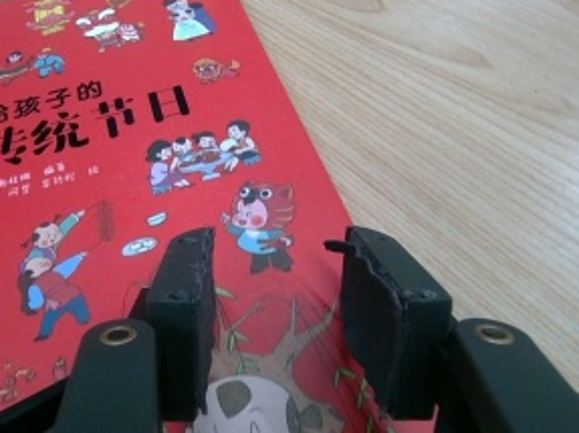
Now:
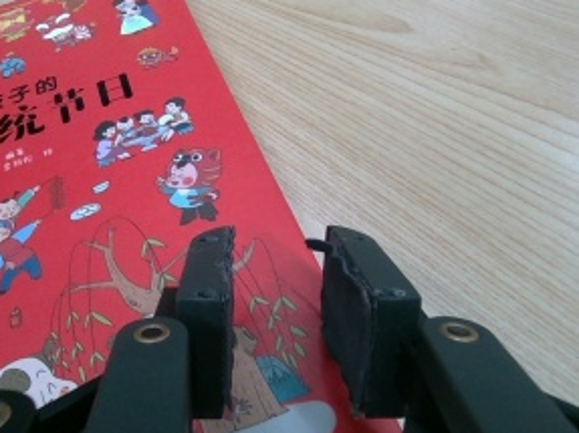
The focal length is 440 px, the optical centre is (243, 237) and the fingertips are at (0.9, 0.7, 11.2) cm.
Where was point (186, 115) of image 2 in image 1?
[252, 143]
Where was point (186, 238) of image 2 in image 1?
[257, 290]
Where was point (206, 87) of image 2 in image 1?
[273, 112]
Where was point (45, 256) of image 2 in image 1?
[93, 297]
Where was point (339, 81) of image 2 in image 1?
[413, 115]
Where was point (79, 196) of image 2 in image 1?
[132, 227]
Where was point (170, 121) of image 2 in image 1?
[234, 148]
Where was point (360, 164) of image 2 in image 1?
[439, 213]
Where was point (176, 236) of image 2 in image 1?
[247, 287]
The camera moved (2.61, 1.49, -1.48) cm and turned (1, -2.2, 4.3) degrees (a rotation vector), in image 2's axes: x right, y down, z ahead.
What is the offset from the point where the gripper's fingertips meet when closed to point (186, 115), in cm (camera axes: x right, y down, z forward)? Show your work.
Same point in image 1: (252, 143)
Lens distortion: small
With the camera's turn undone = (252, 143) rotated by (-1, 2.2, -4.3) degrees = (262, 150)
Shift in x = 262 - 186 = 76 px
Pixels from centre = 262 - 243 = 19 px
Depth = (focal length · move right - pixels from centre · move ahead) / shift = (440 · 2.61 - 19 · (-1.48)) / 76 = (1148.4 - (-28.12)) / 76 = 1176.52 / 76 = 15.5 cm
Right of the camera = (x - centre x) · depth / focal length = (186 - 243) · 15.5 / 440 = -2.0 cm
Down from the camera = (y - centre y) · depth / focal length = (115 - 237) · 15.5 / 440 = -4.3 cm
Offset = (right, down, depth) - fingertips = (-2.0, -4.3, 15.5) - (0.9, 0.7, 11.2) = (-2.9, -5.0, 4.3) cm
Between the fingers? no
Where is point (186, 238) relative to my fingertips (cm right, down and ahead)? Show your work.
Same point in image 1: (257, 290)
Lens distortion: small
With the camera's turn undone = (257, 290) rotated by (-1, 2.2, -4.3) degrees = (278, 296)
Shift in x = 278 - 186 = 92 px
Pixels from centre = 278 - 243 = 35 px
Depth = (focal length · move right - pixels from centre · move ahead) / shift = (440 · 2.61 - 35 · (-1.48)) / 92 = (1148.4 - (-51.8)) / 92 = 1200.2 / 92 = 13.0 cm
Right of the camera = (x - centre x) · depth / focal length = (186 - 243) · 13.0 / 440 = -1.7 cm
Down from the camera = (y - centre y) · depth / focal length = (238 - 237) · 13.0 / 440 = 0.0 cm
Offset = (right, down, depth) - fingertips = (-1.7, 0.0, 13.0) - (0.9, 0.7, 11.2) = (-2.6, -0.7, 1.8) cm
Between the fingers? no
